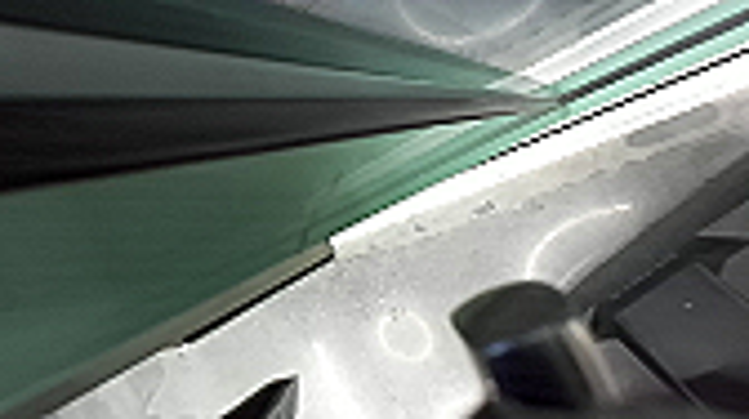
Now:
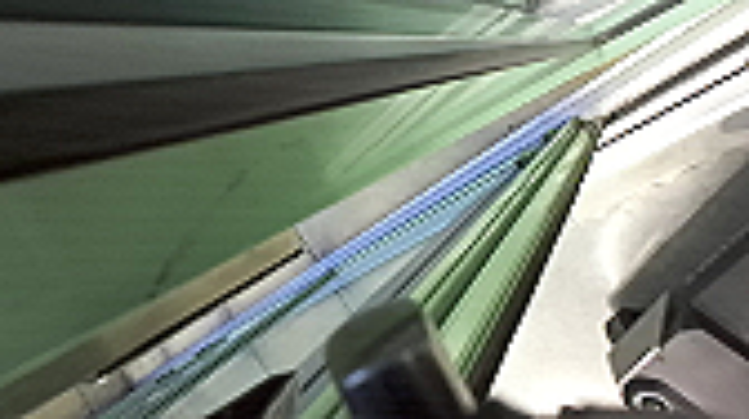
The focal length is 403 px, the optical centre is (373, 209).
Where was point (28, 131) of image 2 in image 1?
on the gripper
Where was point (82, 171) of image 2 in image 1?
on the gripper
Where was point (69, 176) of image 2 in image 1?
on the gripper
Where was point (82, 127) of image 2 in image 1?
on the gripper
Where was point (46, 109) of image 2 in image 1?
on the gripper
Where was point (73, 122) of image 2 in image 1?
on the gripper
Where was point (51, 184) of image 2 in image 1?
on the gripper
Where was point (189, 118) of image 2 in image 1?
on the gripper
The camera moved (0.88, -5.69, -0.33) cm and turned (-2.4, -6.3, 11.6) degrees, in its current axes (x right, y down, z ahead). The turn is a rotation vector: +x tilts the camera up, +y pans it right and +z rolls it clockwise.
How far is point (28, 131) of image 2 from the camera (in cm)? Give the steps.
Same point in image 1: it moves with the camera, so can't triangulate
Depth ≈ 7.6 cm
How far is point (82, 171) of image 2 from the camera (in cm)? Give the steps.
Same point in image 1: it moves with the camera, so can't triangulate
Depth ≈ 8.0 cm
